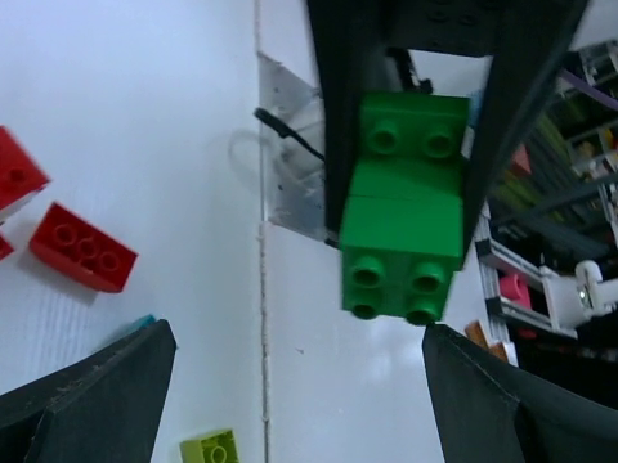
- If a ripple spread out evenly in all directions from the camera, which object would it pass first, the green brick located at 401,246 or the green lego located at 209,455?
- The green brick.
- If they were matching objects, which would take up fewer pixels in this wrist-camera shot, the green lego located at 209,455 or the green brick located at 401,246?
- The green lego.
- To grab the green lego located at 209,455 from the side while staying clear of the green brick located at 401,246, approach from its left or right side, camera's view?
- Left.
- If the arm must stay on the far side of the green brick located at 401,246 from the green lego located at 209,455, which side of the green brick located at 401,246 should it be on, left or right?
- Right.
